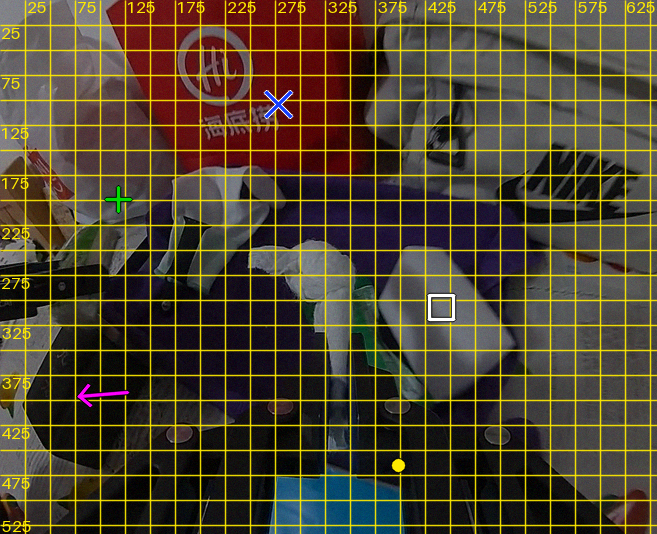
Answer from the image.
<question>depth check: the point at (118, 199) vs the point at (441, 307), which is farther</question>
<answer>point at (118, 199)</answer>
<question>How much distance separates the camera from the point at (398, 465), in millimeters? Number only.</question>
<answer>63</answer>
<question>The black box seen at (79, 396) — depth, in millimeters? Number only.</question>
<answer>171</answer>
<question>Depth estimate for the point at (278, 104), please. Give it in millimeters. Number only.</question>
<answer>267</answer>
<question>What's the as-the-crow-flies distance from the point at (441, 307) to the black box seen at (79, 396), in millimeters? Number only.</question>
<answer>253</answer>
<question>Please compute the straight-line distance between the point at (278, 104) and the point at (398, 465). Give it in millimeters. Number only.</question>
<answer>288</answer>
